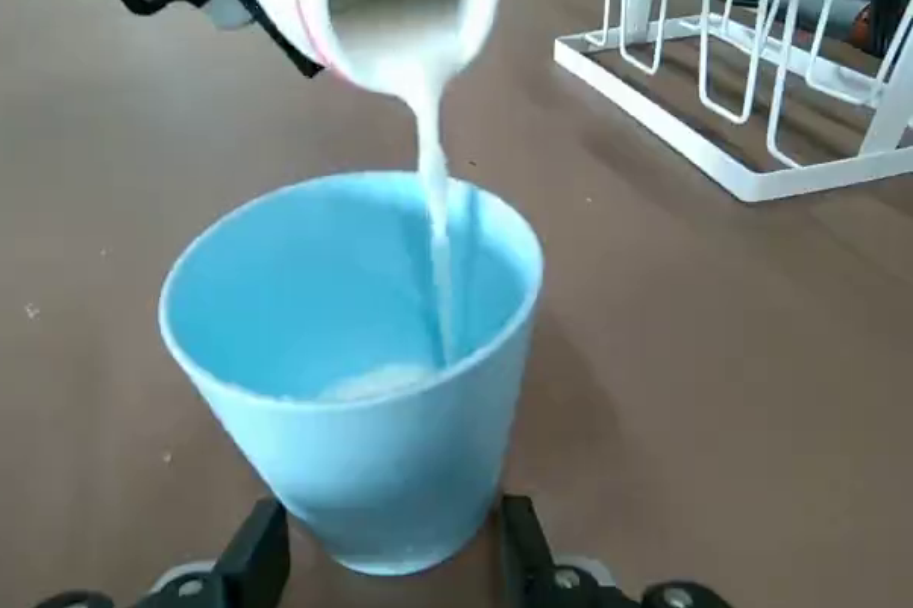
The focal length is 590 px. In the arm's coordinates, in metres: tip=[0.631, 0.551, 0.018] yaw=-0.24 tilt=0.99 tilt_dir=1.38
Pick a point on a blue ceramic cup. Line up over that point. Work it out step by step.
Blue ceramic cup: at (354, 385)
Going straight down, the gripper lands at: (401, 537)
Offset right in the image ~ -0.013 m
Offset up in the image ~ 0.036 m
Image right, in the arm's axes = (cos(yaw), sin(yaw)) = (cos(-0.24), sin(-0.24)) = (0.971, -0.238)
Image up, in the arm's axes = (-sin(yaw), cos(yaw)) = (0.238, 0.971)
Move = offset right * image right + offset up * image up = -0.013 * (0.971, -0.238) + 0.036 * (0.238, 0.971) = (-0.004, 0.038) m
Goal = tip + move = (0.631, 0.551) + (-0.004, 0.038) = (0.627, 0.589) m
Length of the move = sqrt((-0.004)**2 + 0.038**2) = 0.038 m
Lined up to begin with (within 0.02 m)? 0.038 >= 0.02, so no
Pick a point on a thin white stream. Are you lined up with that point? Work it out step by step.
Thin white stream: at (431, 203)
Going straight down, the gripper lands at: (401, 537)
Offset right in the image ~ 0.015 m
Offset up in the image ~ 0.031 m
Image right, in the arm's axes = (cos(yaw), sin(yaw)) = (cos(-0.24), sin(-0.24)) = (0.971, -0.238)
Image up, in the arm's axes = (-sin(yaw), cos(yaw)) = (0.238, 0.971)
Move = offset right * image right + offset up * image up = 0.015 * (0.971, -0.238) + 0.031 * (0.238, 0.971) = (0.022, 0.027) m
Goal = tip + move = (0.631, 0.551) + (0.022, 0.027) = (0.653, 0.578) m
Length of the move = sqrt(0.022**2 + 0.027**2) = 0.035 m
Lined up (within 0.02 m)? 0.035 >= 0.02, so no
